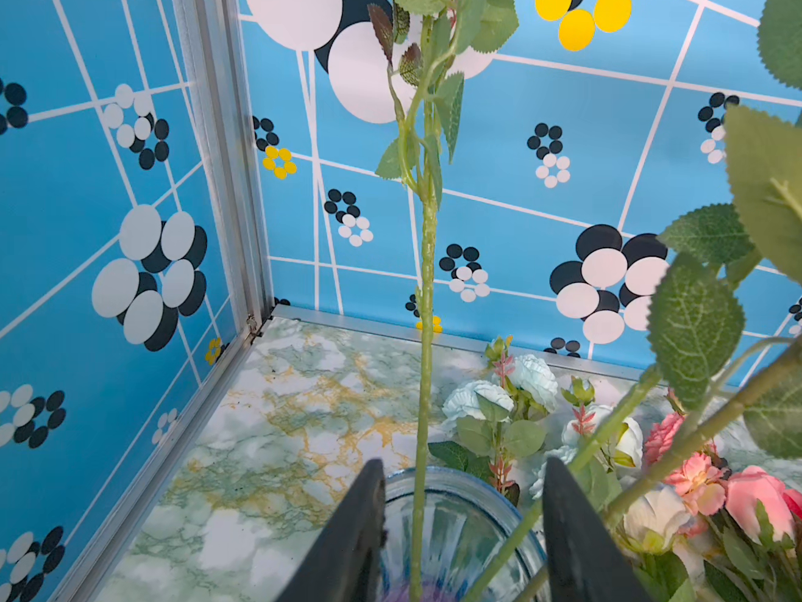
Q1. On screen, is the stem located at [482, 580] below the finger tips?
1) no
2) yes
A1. 2

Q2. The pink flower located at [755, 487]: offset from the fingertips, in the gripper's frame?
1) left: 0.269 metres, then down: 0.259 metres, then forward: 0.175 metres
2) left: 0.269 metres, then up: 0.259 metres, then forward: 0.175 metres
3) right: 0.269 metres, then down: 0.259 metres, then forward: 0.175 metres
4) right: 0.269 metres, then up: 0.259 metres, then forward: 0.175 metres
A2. 3

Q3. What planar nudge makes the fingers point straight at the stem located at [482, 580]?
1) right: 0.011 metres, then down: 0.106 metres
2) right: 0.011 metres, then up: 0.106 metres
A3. 1

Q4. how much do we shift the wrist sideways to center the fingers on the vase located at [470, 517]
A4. Right: 0.007 metres

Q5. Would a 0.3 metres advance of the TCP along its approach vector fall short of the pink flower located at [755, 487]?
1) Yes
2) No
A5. 2

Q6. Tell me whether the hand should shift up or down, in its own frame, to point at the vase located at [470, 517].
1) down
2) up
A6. 1

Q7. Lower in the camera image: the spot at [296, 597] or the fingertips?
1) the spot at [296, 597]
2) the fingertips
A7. 1

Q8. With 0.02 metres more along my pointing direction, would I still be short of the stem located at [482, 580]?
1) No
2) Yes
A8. 2

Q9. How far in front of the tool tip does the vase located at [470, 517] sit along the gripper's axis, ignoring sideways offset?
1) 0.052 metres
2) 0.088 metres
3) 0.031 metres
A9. 1

